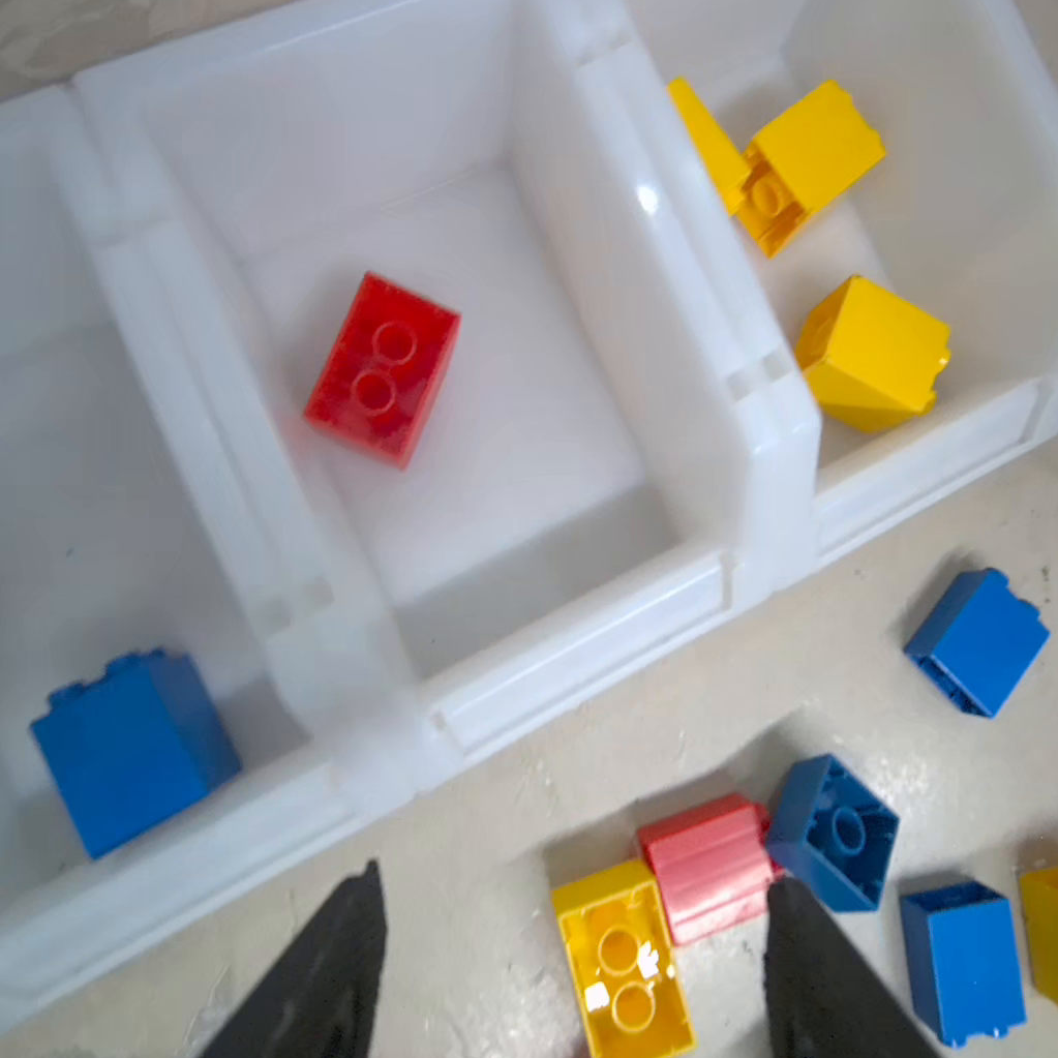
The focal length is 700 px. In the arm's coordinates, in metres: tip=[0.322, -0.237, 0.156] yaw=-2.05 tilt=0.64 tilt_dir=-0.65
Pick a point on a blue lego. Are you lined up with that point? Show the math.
Blue lego: at (132, 734)
Going straight down, the gripper lands at: (515, 759)
Gap right in the picture ≈ -0.104 m
Gap up in the picture ≈ 0.013 m
Picture right, in the arm's axes = (cos(yaw), sin(yaw)) = (cos(-2.05), sin(-2.05)) = (-0.461, -0.887)
Picture up, in the arm's axes = (-sin(yaw), cos(yaw)) = (0.887, -0.461)
Move = gap right × picture right + gap up × picture up = -0.104 × (-0.461, -0.887) + 0.013 × (0.887, -0.461) = (0.059, 0.086) m
New position = tip + move = (0.322, -0.237) + (0.059, 0.086) = (0.381, -0.151) m
Length of the move = √(0.059² + 0.086²) = 0.104 m
Lined up (within 0.02 m)? 0.104 ≥ 0.02, so no
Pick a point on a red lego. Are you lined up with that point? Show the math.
Red lego: at (374, 394)
Going straight down, the gripper lands at: (515, 759)
Gap right in the picture ≈ -0.046 m
Gap up in the picture ≈ 0.107 m
Picture right, in the arm's axes = (cos(yaw), sin(yaw)) = (cos(-2.05), sin(-2.05)) = (-0.461, -0.887)
Picture up, in the arm's axes = (-sin(yaw), cos(yaw)) = (0.887, -0.461)
Move = gap right × picture right + gap up × picture up = -0.046 × (-0.461, -0.887) + 0.107 × (0.887, -0.461) = (0.116, -0.009) m
New position = tip + move = (0.322, -0.237) + (0.116, -0.009) = (0.438, -0.246) m
Length of the move = √(0.116² + (-0.009)²) = 0.116 m
Lined up (within 0.02 m)? 0.116 ≥ 0.02, so no
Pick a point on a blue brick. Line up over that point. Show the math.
Blue brick: at (829, 842)
Going straight down, the gripper lands at: (515, 759)
Gap right in the picture ≈ 0.099 m
Gap up in the picture ≈ -0.023 m
Picture right, in the arm's axes = (cos(yaw), sin(yaw)) = (cos(-2.05), sin(-2.05)) = (-0.461, -0.887)
Picture up, in the arm's axes = (-sin(yaw), cos(yaw)) = (0.887, -0.461)
Move = gap right × picture right + gap up × picture up = 0.099 × (-0.461, -0.887) + (-0.023) × (0.887, -0.461) = (-0.066, -0.077) m
New position = tip + move = (0.322, -0.237) + (-0.066, -0.077) = (0.256, -0.314) m
Length of the move = √((-0.066)² + (-0.077)²) = 0.101 m
Lined up to begin with (within 0.02 m)? 0.101 ≥ 0.02, so no
